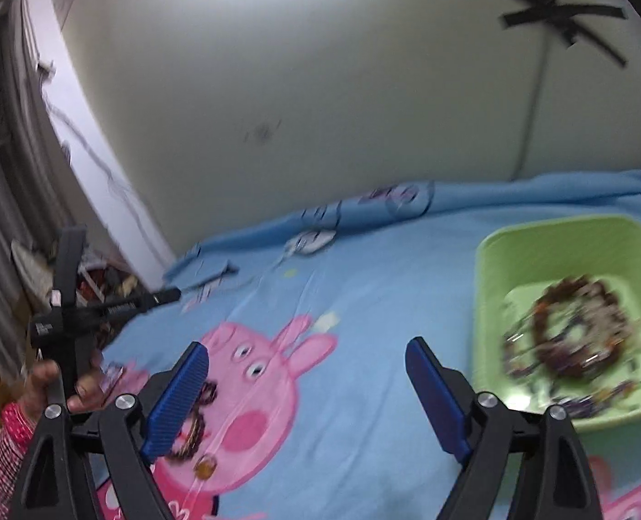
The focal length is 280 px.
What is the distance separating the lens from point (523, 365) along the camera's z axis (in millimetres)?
142

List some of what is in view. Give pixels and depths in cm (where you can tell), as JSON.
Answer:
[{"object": "green tray", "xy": [546, 241], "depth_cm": 18.1}, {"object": "beads", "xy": [578, 341]}]

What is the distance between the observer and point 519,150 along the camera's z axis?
281 mm

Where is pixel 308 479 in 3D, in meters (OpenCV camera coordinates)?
(-0.006, 0.149, 0.147)

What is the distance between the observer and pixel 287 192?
0.50 metres

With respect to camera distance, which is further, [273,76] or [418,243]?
[273,76]

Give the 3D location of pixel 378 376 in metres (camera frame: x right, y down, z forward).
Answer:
(0.047, 0.091, 0.205)

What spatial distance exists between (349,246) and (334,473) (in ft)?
1.03

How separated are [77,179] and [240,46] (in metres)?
0.66

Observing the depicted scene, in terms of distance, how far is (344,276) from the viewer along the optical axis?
0.35m

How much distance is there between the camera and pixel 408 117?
0.33 meters

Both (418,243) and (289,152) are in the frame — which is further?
(289,152)

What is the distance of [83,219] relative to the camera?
29.09 inches

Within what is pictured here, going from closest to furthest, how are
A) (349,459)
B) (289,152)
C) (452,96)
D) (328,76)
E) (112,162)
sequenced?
(349,459) → (452,96) → (328,76) → (289,152) → (112,162)

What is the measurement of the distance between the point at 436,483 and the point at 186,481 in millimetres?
205

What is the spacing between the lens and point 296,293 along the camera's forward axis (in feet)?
1.22

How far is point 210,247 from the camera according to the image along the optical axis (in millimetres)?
685

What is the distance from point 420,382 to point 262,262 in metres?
0.44
